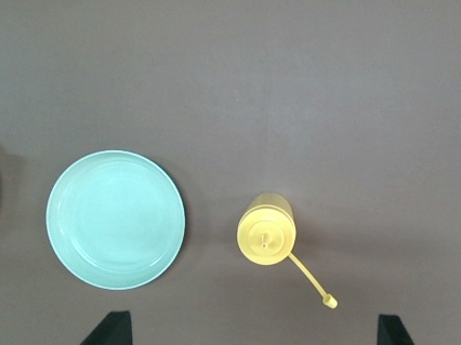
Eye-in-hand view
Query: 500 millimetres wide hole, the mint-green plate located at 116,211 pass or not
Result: yes
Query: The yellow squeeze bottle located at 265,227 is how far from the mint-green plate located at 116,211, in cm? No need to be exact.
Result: ~28 centimetres
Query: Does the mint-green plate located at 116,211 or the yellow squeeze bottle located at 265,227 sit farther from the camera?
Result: the mint-green plate
